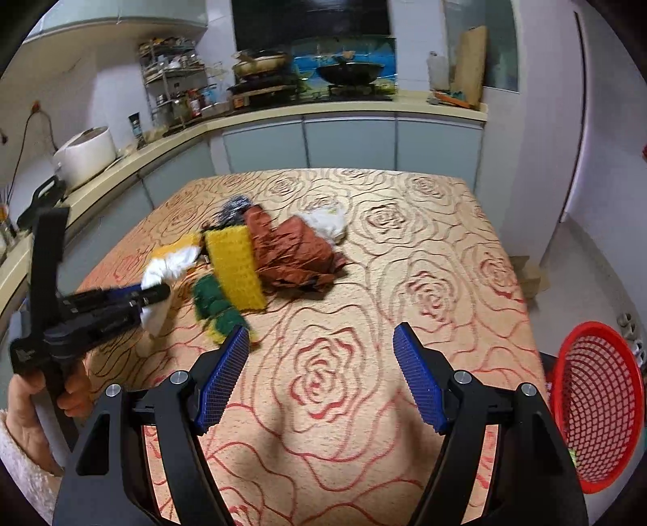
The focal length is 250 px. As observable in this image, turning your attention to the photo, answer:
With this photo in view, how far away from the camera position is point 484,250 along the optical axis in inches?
10.20

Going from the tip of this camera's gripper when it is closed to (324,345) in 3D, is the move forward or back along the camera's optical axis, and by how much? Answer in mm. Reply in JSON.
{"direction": "forward", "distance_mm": 65}

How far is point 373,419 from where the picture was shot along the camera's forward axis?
14.4 centimetres

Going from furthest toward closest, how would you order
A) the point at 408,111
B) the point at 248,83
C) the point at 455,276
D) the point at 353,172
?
the point at 248,83, the point at 408,111, the point at 353,172, the point at 455,276

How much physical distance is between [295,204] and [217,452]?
34.3cm

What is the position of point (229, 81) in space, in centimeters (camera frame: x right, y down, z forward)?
(-56.0, -112.0, 112.8)

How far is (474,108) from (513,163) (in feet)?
1.10

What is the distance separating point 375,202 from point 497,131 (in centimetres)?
75.2

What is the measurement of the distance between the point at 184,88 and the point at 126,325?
1.48 meters

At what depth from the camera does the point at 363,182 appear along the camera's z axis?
1.391ft

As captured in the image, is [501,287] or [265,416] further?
[501,287]

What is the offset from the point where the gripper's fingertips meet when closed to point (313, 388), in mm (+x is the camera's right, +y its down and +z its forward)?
(-7, 53, 38)

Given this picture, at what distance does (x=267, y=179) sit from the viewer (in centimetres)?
48.0

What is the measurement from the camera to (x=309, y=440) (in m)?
0.14

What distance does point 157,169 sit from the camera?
2.153 ft

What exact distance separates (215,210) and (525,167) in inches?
36.11

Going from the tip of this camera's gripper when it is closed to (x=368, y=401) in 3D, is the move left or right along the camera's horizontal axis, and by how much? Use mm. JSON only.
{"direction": "right", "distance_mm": 32}

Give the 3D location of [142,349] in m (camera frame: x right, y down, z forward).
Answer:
(-0.184, 0.086, 0.196)

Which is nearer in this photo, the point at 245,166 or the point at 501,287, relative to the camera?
the point at 501,287

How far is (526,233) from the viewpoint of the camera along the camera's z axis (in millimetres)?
737

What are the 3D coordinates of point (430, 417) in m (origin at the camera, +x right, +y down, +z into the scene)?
(0.037, 0.052, 0.068)

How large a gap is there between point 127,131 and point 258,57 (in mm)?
673

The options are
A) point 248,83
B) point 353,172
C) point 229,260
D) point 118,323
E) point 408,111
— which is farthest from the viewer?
point 248,83

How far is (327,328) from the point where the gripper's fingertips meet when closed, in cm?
8.0

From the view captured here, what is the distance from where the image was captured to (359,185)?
0.42 meters

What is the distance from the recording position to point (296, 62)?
1075 millimetres

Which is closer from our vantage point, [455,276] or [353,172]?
[455,276]
